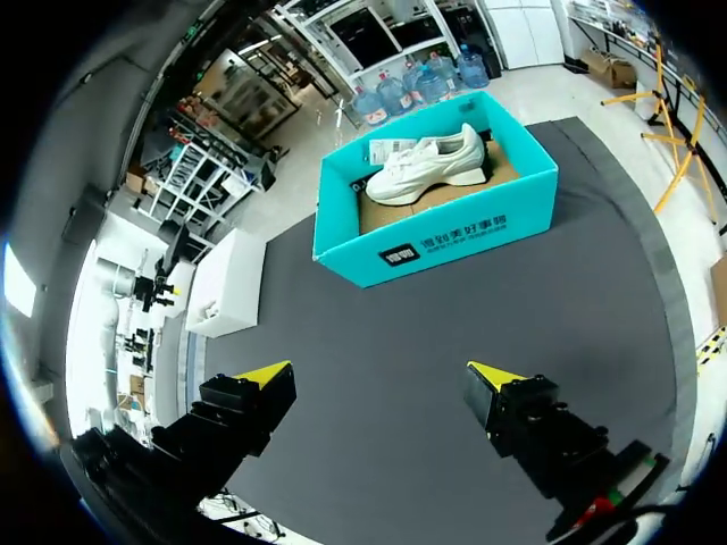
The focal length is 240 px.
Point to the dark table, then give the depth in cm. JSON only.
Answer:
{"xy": [454, 342], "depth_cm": 38.2}

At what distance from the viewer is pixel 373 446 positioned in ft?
1.234

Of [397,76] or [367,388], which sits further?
[397,76]

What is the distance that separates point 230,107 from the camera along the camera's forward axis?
332.8 centimetres

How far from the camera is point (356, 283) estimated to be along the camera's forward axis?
48.5cm

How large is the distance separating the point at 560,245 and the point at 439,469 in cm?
44.6

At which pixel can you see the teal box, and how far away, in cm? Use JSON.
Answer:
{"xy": [454, 243], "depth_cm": 37.8}

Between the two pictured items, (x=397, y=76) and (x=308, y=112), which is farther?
(x=308, y=112)

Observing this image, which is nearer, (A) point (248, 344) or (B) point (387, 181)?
(B) point (387, 181)

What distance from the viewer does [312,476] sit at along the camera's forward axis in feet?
1.320

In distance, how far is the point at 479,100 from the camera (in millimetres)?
368

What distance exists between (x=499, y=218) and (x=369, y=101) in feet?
7.510

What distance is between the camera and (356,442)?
395mm

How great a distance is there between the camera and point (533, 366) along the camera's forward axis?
11.90 inches

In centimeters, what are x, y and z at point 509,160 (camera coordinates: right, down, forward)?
(28.5, -26.3, 42.5)

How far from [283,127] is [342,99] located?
2.377 metres

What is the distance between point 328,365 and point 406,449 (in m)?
0.243

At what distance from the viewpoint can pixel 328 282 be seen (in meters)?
0.570

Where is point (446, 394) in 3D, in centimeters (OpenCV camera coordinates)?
(11.1, 19.2, 35.5)
